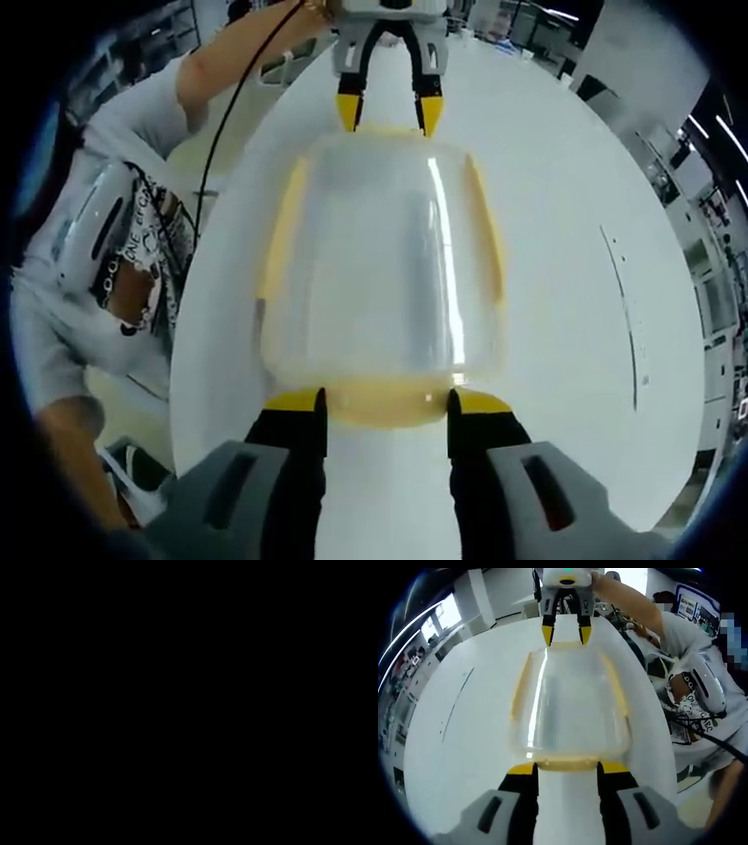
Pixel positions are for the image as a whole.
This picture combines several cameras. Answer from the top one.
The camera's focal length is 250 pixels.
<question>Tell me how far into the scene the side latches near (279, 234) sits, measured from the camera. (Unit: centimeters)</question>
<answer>Approximately 22.5 centimeters.</answer>
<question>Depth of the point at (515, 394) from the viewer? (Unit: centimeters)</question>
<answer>About 18.7 centimeters.</answer>
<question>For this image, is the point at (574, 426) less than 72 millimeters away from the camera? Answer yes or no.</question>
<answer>No</answer>
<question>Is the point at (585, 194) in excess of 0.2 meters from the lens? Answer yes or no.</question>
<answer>Yes</answer>
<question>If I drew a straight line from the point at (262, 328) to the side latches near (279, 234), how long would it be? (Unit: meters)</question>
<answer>About 0.093 meters apart.</answer>
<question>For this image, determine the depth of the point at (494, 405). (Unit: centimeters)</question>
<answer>The camera is 8.3 centimeters from the point at (494, 405).</answer>
